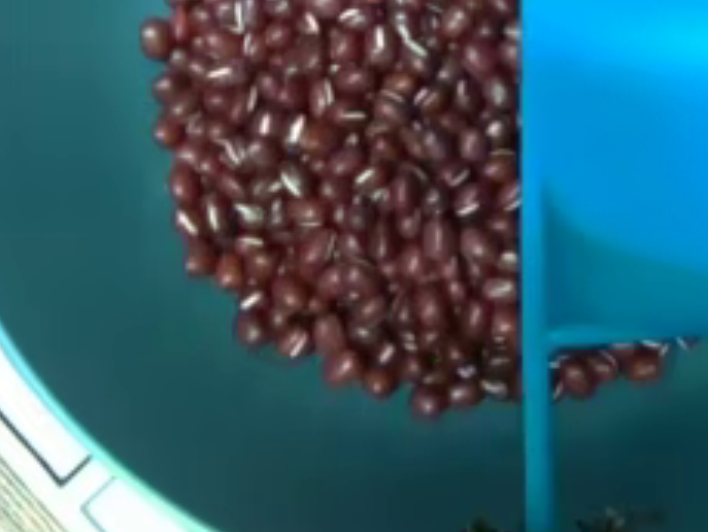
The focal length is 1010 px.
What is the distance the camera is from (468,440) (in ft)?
0.617

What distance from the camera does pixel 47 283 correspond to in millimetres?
170

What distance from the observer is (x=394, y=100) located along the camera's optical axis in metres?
0.184

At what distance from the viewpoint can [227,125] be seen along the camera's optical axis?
0.195 m

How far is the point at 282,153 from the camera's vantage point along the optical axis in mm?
191

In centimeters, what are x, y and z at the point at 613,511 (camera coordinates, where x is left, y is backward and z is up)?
(-4.3, -16.2, -4.1)

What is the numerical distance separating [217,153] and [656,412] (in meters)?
0.095

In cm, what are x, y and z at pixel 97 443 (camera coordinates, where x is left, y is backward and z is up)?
(3.5, -15.7, -2.5)

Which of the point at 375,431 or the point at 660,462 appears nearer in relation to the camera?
the point at 660,462

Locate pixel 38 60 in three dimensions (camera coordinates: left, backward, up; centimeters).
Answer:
(5.0, -17.9, 3.4)

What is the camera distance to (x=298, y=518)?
6.35 inches

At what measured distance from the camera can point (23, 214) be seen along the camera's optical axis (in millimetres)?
172

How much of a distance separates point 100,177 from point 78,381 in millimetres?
41

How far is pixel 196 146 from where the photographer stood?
0.199m

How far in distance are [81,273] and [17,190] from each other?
0.054 ft

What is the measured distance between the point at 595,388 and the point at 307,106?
76mm

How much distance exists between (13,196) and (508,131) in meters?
0.082

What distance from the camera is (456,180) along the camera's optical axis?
0.184 meters

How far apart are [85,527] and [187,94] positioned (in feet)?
0.371
